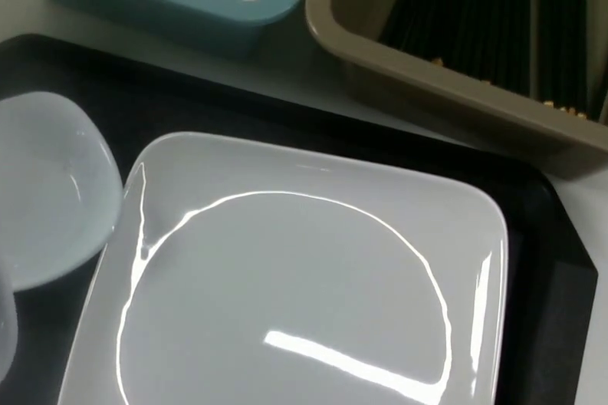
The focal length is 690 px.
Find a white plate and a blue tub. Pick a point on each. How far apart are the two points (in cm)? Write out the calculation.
White plate: at (287, 340), depth ~ 41.7 cm
Blue tub: at (218, 25), depth ~ 41.8 cm
Gap across the image ~ 19.3 cm
Depth gap = 41.8 - 41.7 = 0.1 cm
Distance = sqrt(gap across the image**2 + depth gap**2) = sqrt(19.3**2 + 0.1**2) = 19.3 cm
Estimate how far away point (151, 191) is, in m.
0.440
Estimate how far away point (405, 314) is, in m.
0.419
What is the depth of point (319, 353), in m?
0.414
